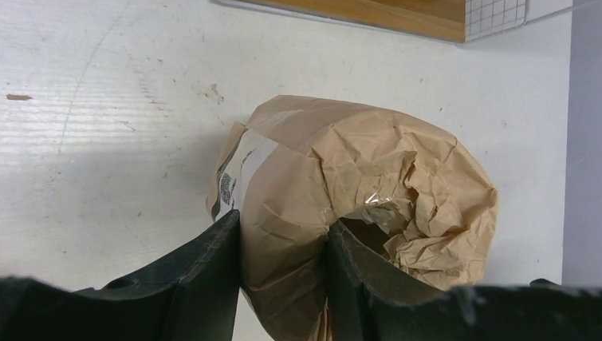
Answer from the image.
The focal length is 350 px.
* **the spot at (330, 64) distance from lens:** 32.8 centimetres
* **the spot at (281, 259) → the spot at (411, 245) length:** 5.4 centimetres
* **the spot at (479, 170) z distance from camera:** 13.7 centimetres
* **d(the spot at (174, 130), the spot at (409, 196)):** 19.3 centimetres
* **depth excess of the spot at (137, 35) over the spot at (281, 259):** 12.6 centimetres
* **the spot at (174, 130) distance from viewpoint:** 26.1 centimetres
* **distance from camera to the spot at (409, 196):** 13.2 centimetres
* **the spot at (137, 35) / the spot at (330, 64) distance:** 16.7 centimetres
